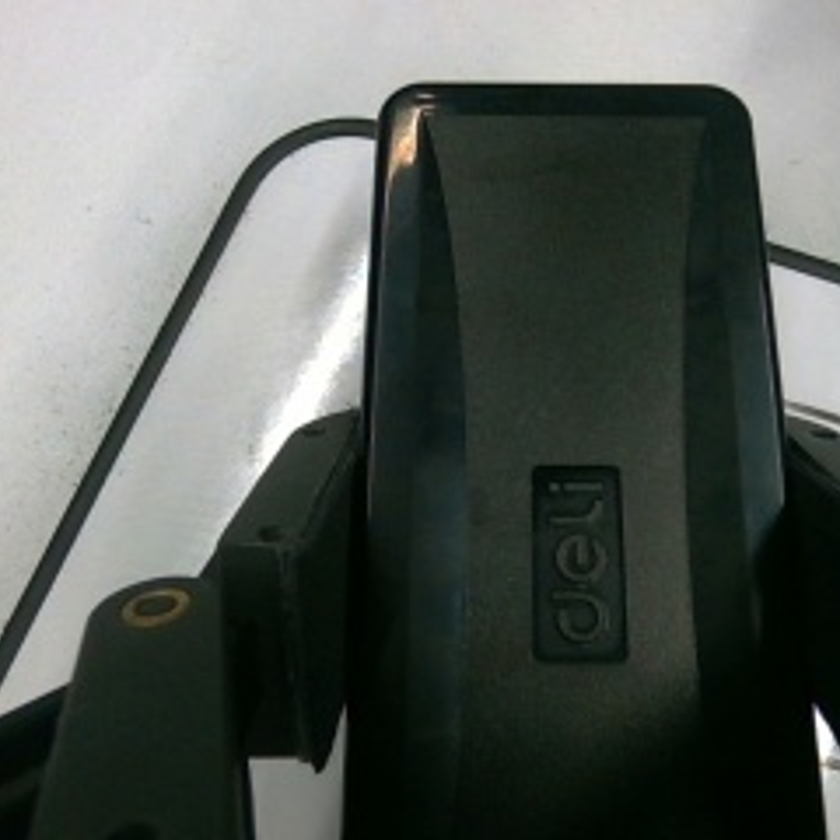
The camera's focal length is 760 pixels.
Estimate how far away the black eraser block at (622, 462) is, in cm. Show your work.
Physical span: about 4.4 cm
Edges: (365, 462), (782, 462)
Span in the image = 782 - 365 = 417 px
Depth = focal length * physical span / span in the image = 760 * 4.4 / 417 = 8.0 cm
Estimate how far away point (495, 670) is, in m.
0.075
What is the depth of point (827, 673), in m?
0.073
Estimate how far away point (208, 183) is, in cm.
14.0
